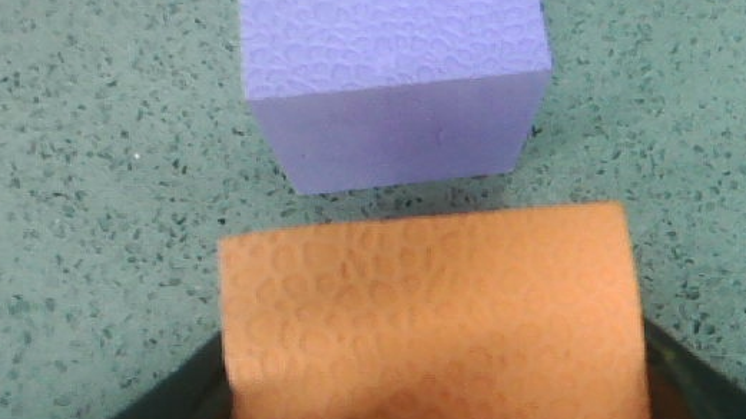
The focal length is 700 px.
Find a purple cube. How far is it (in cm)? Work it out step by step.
Position in the image: (394, 35)
Opposite edges: (240, 43), (545, 35)
Size in the image = sqrt((545 - 240)^2 + (43 - 35)^2) = 305 px
Physical size: about 6.0 cm
Depth = focal length * physical size / size in the image = 700 * 6.0 / 305 = 13.8 cm
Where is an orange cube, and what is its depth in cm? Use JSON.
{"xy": [433, 392], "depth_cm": 9.4}
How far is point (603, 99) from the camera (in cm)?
20.0
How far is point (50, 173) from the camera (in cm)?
19.1
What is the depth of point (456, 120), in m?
0.154
